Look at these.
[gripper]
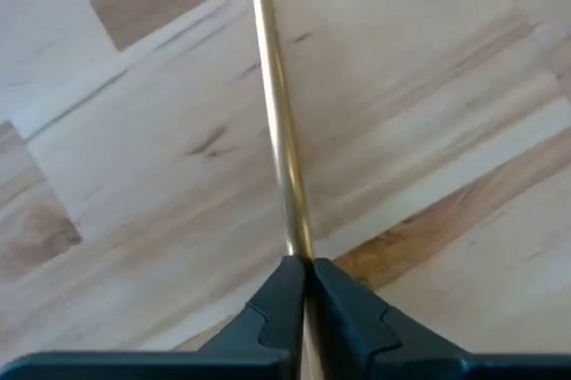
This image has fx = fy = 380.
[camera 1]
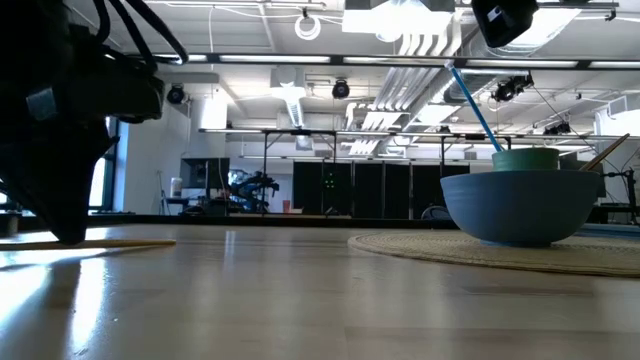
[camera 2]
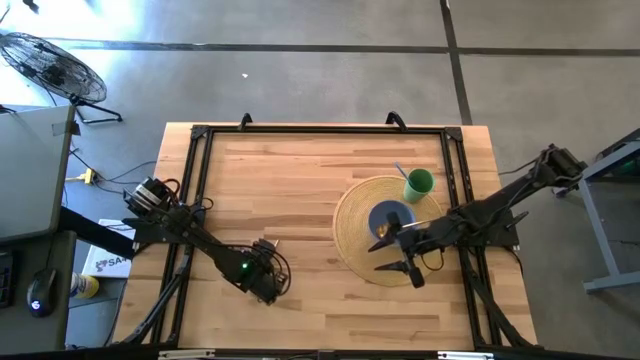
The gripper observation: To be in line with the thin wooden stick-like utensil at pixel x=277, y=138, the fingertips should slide 1.0 centimeters left.
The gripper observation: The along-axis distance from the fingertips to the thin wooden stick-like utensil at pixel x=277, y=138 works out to 1.1 centimeters.
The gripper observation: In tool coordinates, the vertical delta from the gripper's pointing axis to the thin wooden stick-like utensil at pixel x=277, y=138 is 3.8 centimeters up.
